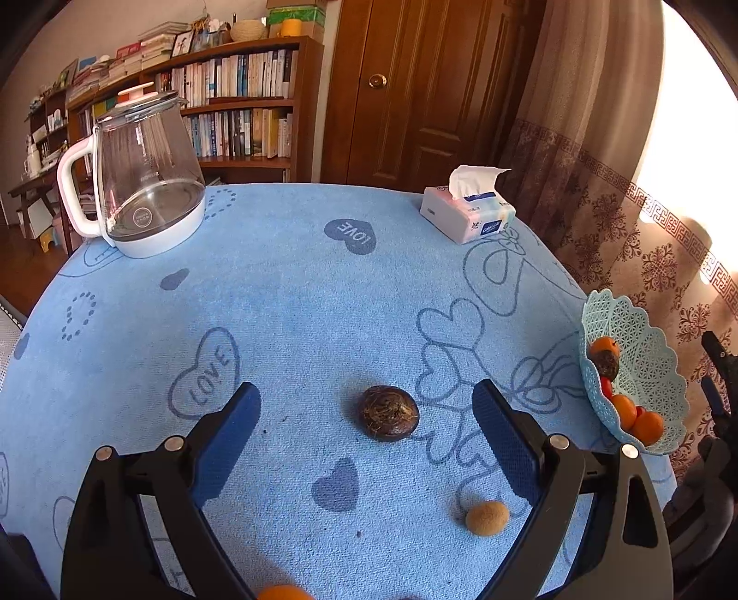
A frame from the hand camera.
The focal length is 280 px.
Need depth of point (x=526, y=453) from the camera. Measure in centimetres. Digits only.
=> 6.6
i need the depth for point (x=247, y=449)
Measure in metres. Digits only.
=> 0.161
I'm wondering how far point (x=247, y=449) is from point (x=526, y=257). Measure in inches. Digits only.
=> 16.5
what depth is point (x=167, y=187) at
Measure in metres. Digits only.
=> 0.249
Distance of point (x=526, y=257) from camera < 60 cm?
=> Yes
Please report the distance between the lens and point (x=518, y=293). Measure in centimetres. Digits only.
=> 31.2
